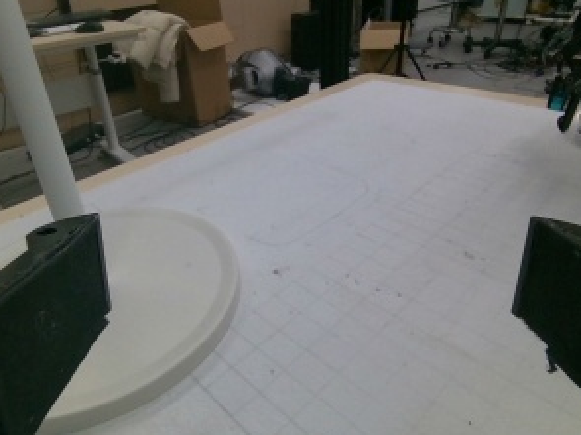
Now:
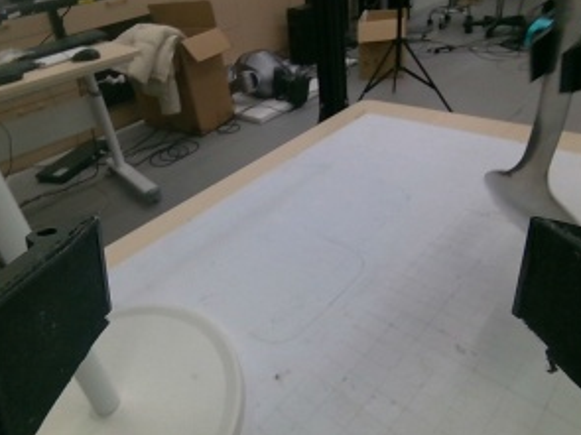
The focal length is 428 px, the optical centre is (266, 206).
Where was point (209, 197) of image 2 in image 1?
[210, 134]
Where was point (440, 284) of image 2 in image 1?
[447, 205]
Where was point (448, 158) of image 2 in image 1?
[453, 114]
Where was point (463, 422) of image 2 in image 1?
[473, 312]
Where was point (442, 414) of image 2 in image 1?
[450, 305]
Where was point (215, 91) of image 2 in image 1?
[216, 84]
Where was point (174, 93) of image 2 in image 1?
[174, 81]
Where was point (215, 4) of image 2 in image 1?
[222, 0]
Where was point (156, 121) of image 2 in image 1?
[153, 110]
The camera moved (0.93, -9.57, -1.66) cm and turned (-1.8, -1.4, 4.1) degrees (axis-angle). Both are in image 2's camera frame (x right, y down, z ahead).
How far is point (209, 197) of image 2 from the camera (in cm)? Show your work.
In image 1: (210, 134)
Lens distortion: small
Corrected for the turn = (210, 134) rotated by (1.8, 1.4, -4.1) degrees = (215, 124)
Disparity in y = 124 - 197 = -73 px
Pixels from centre = 124 - 206 = -82 px
Depth = (focal length · move down - pixels from centre · move ahead) / disparity = (428 · (-9.57) - (-82) · (-1.66)) / (-73) = (-4095.96 - 136.12) / (-73) = -4232.08 / (-73) = 58.0 cm
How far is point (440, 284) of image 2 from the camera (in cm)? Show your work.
In image 1: (447, 205)
Lens distortion: small
Corrected for the turn = (447, 205) rotated by (1.8, 1.4, -4.1) degrees = (459, 178)
Disparity in y = 178 - 284 = -106 px
Pixels from centre = 178 - 206 = -28 px
Depth = (focal length · move down - pixels from centre · move ahead) / disparity = (428 · (-9.57) - (-28) · (-1.66)) / (-106) = (-4095.96 - 46.48) / (-106) = -4142.44 / (-106) = 39.1 cm
